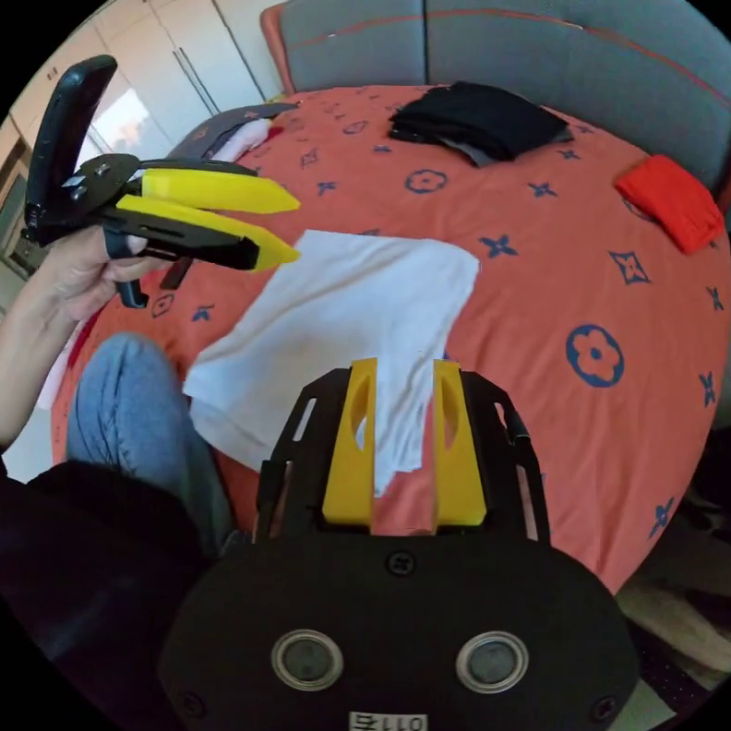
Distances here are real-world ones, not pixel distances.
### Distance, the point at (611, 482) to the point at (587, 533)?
Straight line: 6.0 centimetres.

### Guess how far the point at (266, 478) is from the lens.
Its depth is about 7.0 centimetres.

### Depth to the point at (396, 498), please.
Approximately 24.8 centimetres.

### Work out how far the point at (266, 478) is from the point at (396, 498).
Roughly 21.5 centimetres.

